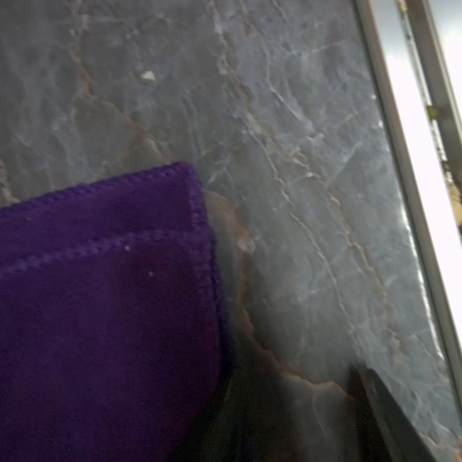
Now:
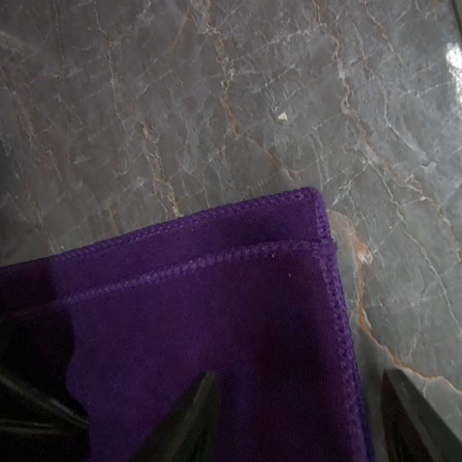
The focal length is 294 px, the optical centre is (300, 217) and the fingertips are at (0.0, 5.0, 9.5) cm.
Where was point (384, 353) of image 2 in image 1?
[271, 359]
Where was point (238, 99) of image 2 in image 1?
[93, 52]
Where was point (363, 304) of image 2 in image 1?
[244, 302]
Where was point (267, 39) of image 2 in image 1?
out of view
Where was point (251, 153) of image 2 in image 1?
[109, 119]
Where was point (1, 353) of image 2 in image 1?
out of view
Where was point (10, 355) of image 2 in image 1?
out of view
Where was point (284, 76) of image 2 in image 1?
[150, 26]
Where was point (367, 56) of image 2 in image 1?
[248, 9]
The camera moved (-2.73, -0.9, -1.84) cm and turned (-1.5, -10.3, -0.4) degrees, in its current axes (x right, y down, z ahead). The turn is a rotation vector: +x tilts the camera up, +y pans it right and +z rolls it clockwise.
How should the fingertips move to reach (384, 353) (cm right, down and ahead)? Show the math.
Same point in image 1: (271, 359)
Lens distortion: small
With the camera's turn undone = (271, 359) rotated by (1.5, 10.3, 0.4) degrees = (323, 349)
Disparity in x = 323 - 384 = -61 px
Pixels from centre = 323 - 300 = 23 px
Depth = (focal length · move right - pixels from centre · move ahead) / disparity = (294 · (-2.73) - 23 · (-1.84)) / (-61) = (-802.62 - (-42.32)) / (-61) = -760.3 / (-61) = 12.5 cm
Right of the camera ≈ 3.6 cm
Down from the camera ≈ 5.4 cm
Offset = (right, down, depth) - fingertips = (3.6, 5.4, 12.5) - (0.0, 5.0, 9.5) = (3.6, 0.4, 3.0) cm
Between the fingers? no
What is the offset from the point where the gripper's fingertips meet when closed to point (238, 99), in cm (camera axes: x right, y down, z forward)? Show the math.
Same point in image 1: (93, 52)
Lens distortion: small
With the camera's turn undone = (93, 52) rotated by (1.5, 10.3, 0.4) degrees = (163, 58)
Disparity in x = 163 - 238 = -75 px
Pixels from centre = 163 - 300 = -137 px
Depth = (focal length · move right - pixels from centre · move ahead) / disparity = (294 · (-2.73) - (-137) · (-1.84)) / (-75) = (-802.62 - 252.08) / (-75) = -1054.7 / (-75) = 14.1 cm
Right of the camera ≈ -3.0 cm
Down from the camera ≈ -5.3 cm
Offset = (right, down, depth) - fingertips = (-3.0, -5.3, 14.1) - (0.0, 5.0, 9.5) = (-3.0, -10.3, 4.6) cm
Between the fingers? no
